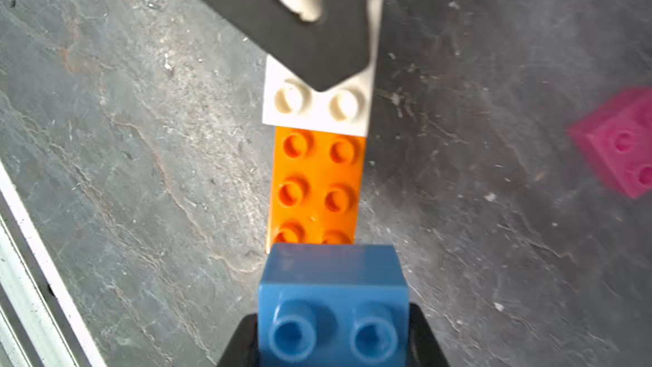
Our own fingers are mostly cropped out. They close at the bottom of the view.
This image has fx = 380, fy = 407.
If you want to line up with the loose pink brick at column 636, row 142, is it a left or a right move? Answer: right
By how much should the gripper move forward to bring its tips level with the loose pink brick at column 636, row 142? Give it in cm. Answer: approximately 7.2 cm
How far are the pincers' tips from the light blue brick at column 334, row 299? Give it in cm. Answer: approximately 2.7 cm
